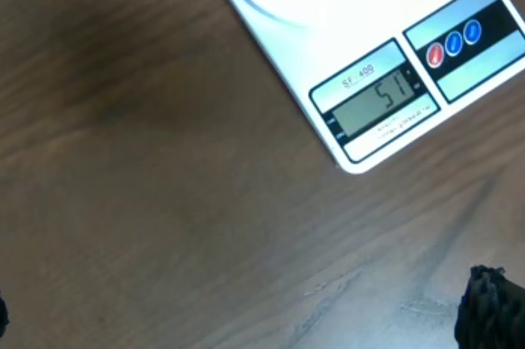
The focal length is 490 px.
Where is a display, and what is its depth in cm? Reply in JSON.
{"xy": [388, 92], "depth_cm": 31.1}
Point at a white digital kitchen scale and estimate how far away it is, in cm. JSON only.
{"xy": [391, 48], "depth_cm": 31.2}
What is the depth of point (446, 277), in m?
0.307
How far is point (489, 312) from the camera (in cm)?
8.9
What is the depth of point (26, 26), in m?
0.350
